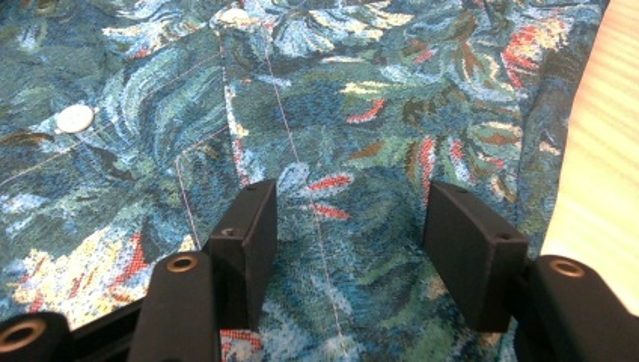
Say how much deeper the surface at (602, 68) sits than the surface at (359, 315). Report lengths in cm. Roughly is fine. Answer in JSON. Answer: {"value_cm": 6}
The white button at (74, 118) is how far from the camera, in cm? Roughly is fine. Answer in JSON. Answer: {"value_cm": 11}
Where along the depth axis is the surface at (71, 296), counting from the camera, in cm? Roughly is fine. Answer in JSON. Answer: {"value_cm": 9}
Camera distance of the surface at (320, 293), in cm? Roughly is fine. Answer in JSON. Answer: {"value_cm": 9}
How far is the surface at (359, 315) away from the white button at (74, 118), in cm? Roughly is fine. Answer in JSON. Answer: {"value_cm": 12}
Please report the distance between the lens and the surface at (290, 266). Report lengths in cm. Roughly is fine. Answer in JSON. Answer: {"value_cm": 9}
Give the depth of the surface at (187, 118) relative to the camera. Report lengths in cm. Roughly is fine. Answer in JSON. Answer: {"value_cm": 11}
